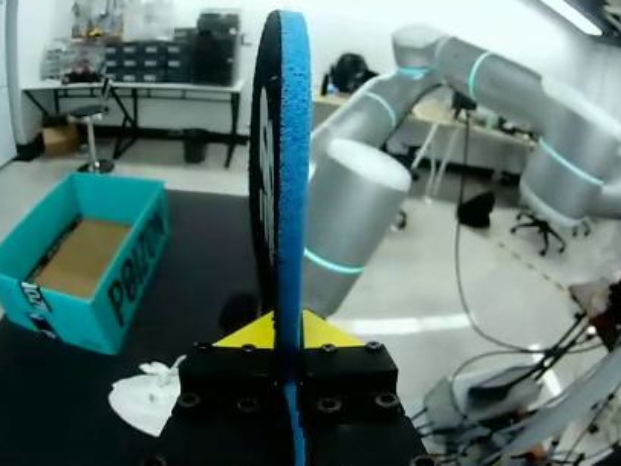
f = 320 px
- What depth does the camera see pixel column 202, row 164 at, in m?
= 2.841
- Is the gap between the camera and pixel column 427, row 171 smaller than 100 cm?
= No
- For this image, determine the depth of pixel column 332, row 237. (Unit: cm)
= 31.5
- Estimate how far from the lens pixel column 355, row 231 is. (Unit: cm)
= 31.1
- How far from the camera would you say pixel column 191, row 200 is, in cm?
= 95.3
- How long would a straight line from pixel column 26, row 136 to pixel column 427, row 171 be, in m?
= 4.476
